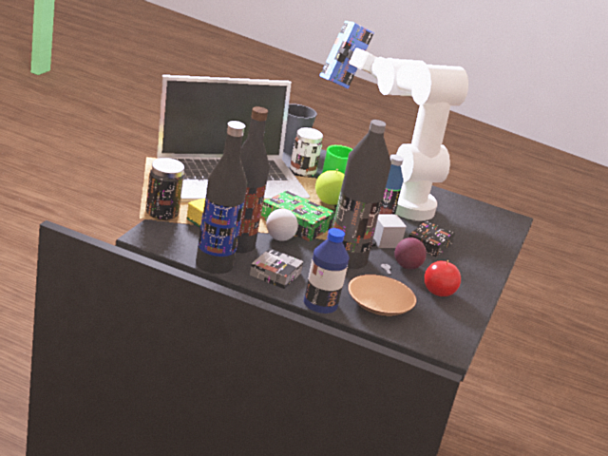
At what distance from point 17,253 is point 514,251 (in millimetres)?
1588

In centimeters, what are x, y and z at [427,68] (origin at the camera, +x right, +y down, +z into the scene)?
(27.2, -35.2, 212.5)

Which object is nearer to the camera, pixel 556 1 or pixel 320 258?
pixel 320 258

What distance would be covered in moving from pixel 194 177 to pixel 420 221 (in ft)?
1.763

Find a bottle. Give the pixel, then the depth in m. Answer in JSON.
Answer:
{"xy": [363, 194], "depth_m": 1.918}

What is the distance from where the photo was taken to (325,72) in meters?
2.646

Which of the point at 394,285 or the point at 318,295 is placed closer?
the point at 318,295

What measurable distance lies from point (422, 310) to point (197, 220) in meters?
0.510

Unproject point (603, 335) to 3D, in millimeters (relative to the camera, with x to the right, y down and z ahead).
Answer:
(998, 359, 3201)

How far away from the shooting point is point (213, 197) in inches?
71.42

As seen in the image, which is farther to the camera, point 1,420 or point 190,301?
point 1,420

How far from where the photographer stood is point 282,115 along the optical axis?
2361 mm

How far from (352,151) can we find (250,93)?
484 mm

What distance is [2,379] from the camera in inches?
96.81

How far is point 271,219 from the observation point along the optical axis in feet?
6.622

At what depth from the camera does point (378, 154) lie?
189.4 cm

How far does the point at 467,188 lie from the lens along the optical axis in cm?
408.4

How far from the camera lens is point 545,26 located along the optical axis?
4.553 meters
